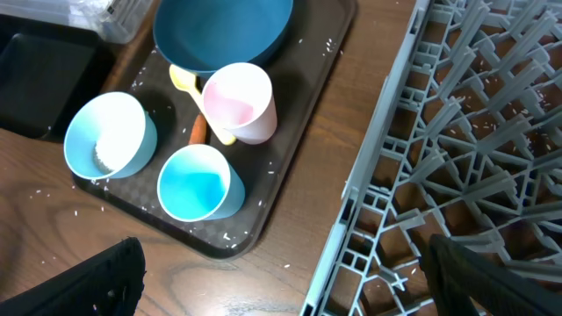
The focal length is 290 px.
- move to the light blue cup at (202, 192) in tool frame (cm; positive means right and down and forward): [-9, 11, 22]
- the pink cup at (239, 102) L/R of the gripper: left
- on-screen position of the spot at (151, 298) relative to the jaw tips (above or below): below
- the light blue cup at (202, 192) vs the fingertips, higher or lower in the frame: higher
